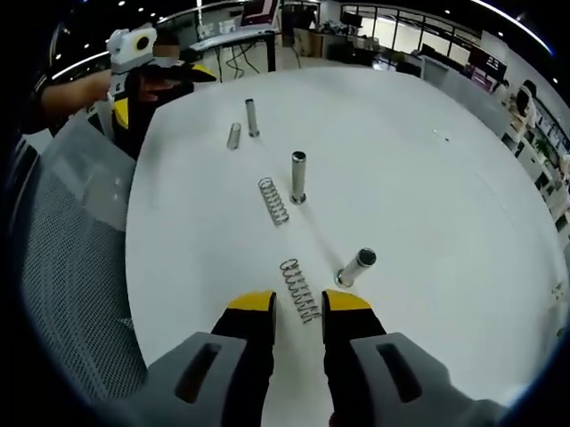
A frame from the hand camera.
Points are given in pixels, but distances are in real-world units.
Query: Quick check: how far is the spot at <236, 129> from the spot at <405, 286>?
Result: 0.30 meters
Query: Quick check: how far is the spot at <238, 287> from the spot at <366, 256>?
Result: 0.10 meters
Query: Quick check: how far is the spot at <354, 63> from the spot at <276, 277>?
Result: 5.24 meters
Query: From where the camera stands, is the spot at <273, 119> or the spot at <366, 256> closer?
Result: the spot at <366, 256>
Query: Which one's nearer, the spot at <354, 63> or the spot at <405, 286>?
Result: the spot at <405, 286>
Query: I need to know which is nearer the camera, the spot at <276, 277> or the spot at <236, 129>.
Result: the spot at <276, 277>
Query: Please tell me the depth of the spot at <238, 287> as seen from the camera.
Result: 0.14 meters
